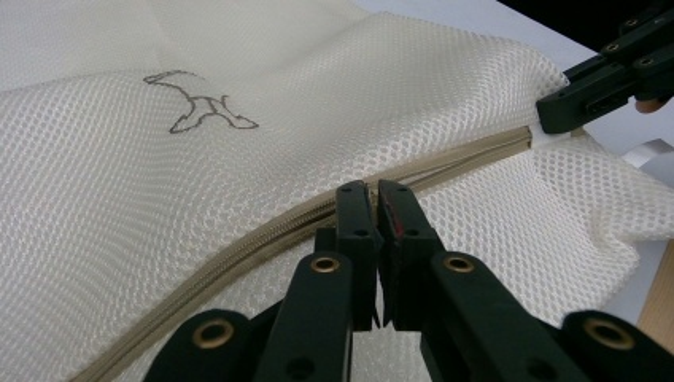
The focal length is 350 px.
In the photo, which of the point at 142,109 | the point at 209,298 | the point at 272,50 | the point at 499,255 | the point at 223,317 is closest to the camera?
the point at 223,317

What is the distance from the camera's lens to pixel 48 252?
16.1cm

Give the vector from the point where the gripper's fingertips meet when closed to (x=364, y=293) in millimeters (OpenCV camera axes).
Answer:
(-3, 15, -37)

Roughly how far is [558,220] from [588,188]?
0.03 meters

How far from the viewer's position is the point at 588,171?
0.606 ft

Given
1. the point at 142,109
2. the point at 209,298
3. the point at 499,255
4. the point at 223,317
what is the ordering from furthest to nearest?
the point at 142,109
the point at 499,255
the point at 209,298
the point at 223,317

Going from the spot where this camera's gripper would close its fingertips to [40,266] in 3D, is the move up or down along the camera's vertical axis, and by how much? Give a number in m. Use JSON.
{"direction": "down", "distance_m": 0.027}

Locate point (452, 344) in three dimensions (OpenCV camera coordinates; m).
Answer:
(0.021, 0.028, 0.063)

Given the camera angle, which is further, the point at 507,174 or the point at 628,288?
the point at 628,288

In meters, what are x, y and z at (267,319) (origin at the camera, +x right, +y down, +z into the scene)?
(-0.014, 0.025, 0.067)

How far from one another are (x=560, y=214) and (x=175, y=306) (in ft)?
0.60

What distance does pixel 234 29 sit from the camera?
0.31m

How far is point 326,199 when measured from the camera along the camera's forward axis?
121mm

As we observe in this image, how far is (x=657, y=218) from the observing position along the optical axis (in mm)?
171

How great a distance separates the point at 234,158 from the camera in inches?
6.86

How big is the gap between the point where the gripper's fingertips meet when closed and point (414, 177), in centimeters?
4.7

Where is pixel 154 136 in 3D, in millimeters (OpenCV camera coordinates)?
(-103, -31, 194)

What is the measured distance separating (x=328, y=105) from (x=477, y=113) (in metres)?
0.10

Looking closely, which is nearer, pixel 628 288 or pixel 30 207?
pixel 30 207

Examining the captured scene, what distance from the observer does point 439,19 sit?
0.39m

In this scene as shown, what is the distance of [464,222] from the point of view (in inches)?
6.13

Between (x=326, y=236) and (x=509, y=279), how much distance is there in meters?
0.10

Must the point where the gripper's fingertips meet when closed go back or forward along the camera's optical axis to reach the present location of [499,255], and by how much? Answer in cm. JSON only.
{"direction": "forward", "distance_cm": 3.9}

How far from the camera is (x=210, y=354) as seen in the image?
0.174ft

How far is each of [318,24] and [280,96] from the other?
135mm

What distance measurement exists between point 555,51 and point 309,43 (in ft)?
0.94
